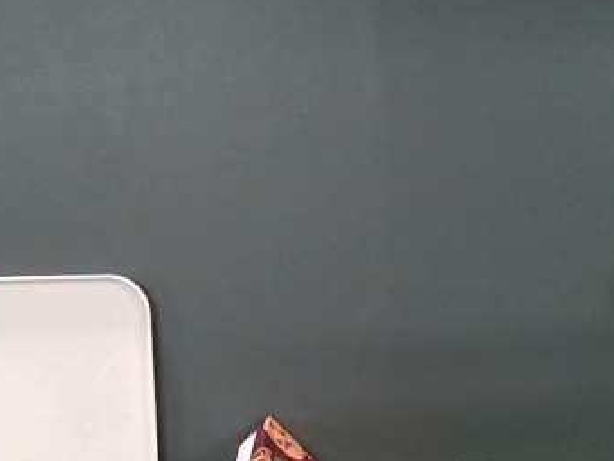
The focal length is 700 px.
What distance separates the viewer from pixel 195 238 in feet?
1.907

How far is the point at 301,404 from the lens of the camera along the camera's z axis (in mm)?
592

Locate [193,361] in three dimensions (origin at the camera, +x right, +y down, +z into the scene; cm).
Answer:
(-9.6, 11.1, 58.9)

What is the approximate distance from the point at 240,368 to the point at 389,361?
12.7 centimetres

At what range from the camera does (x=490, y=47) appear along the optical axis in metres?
0.573

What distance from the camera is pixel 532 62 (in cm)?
57.4

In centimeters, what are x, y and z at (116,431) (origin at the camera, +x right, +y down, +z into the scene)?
(-16.3, 17.2, 59.1)

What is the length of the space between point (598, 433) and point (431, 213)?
0.785ft

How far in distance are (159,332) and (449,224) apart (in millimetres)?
259

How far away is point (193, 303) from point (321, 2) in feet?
0.880

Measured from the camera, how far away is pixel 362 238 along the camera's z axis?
58.2 cm

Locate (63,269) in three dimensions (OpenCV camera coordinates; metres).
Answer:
(-0.204, 0.033, 0.582)

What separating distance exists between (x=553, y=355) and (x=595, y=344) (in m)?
0.036

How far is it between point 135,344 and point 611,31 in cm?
47.0

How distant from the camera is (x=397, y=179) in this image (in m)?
0.579

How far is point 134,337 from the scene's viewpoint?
1.921 ft

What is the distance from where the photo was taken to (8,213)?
1.896 feet

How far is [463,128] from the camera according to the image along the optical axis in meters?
0.577
